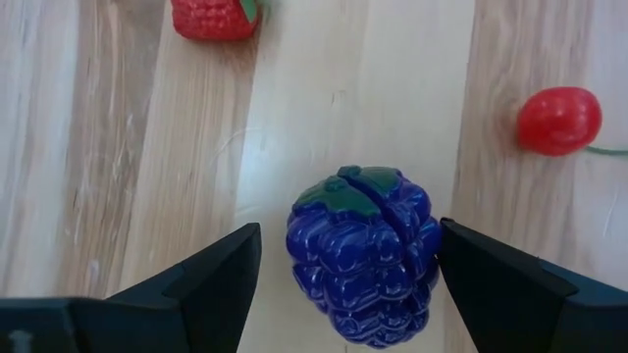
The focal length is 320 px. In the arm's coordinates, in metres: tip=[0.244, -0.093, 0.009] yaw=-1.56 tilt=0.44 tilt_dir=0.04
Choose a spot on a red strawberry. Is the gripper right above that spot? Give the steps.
Red strawberry: at (217, 20)
Where the gripper would land: (346, 235)
Offset right in the picture ≈ -0.045 m
Offset up in the picture ≈ 0.077 m
Picture right, in the arm's axes = (cos(yaw), sin(yaw)) = (cos(-1.56), sin(-1.56)) = (0.011, -1.000)
Picture up, in the arm's axes = (-sin(yaw), cos(yaw)) = (1.000, 0.011)
Move = offset right × picture right + offset up × picture up = -0.045 × (0.011, -1.000) + 0.077 × (1.000, 0.011) = (0.077, 0.046) m
Target = tip + move = (0.244, -0.093) + (0.077, 0.046) = (0.321, -0.047) m
Length of the move = √(0.077² + 0.046²) = 0.090 m
Lined up (within 0.02 m)? 0.090 ≥ 0.02, so no
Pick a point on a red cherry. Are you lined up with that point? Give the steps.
Red cherry: at (559, 119)
Where the gripper would land: (346, 235)
Offset right in the picture ≈ 0.073 m
Offset up in the picture ≈ 0.040 m
Picture right, in the arm's axes = (cos(yaw), sin(yaw)) = (cos(-1.56), sin(-1.56)) = (0.011, -1.000)
Picture up, in the arm's axes = (-sin(yaw), cos(yaw)) = (1.000, 0.011)
Move = offset right × picture right + offset up × picture up = 0.073 × (0.011, -1.000) + 0.040 × (1.000, 0.011) = (0.041, -0.073) m
Target = tip + move = (0.244, -0.093) + (0.041, -0.073) = (0.285, -0.166) m
Length of the move = √(0.041² + (-0.073)²) = 0.084 m
Lined up (within 0.02 m)? 0.084 ≥ 0.02, so no
